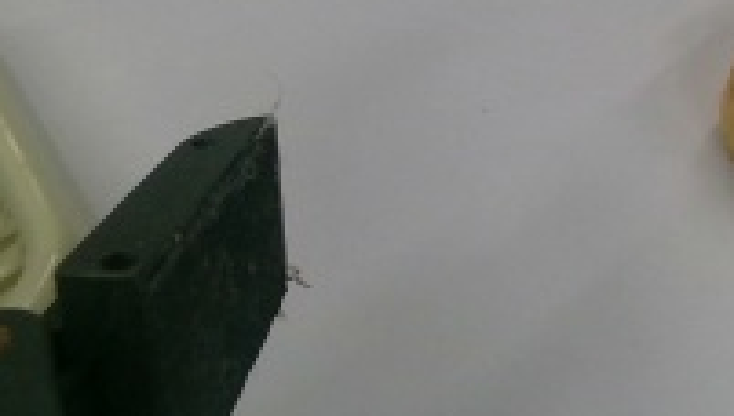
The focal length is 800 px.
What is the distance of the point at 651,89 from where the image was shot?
19.7 centimetres

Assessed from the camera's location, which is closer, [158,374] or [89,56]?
[158,374]

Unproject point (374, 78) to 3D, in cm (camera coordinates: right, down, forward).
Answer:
(0.2, -3.5, 21.0)

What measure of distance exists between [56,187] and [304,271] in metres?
0.055

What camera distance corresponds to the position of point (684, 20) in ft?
0.678

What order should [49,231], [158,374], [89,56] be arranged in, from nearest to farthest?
[158,374] → [49,231] → [89,56]

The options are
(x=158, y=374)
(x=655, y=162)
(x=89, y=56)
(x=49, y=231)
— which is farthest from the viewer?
(x=89, y=56)

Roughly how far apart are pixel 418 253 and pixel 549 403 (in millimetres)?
44

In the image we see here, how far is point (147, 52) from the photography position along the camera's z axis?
22.3cm

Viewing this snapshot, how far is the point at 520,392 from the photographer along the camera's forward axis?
16.5 centimetres

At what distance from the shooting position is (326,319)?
17.9cm

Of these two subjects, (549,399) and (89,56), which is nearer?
(549,399)

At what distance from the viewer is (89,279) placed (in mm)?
71

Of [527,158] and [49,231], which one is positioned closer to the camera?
[49,231]

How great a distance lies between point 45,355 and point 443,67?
0.155 m

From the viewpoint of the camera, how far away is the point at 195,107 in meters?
0.212

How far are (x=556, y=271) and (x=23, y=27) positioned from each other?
0.164 meters

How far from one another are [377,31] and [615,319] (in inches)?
3.97

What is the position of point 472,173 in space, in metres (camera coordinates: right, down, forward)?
(0.026, -0.009, 0.192)

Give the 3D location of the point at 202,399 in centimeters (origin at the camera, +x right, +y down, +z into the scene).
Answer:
(-1.5, 1.8, 8.1)

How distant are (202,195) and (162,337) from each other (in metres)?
0.016

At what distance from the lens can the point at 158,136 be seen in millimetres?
209

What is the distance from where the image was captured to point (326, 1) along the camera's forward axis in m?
0.225
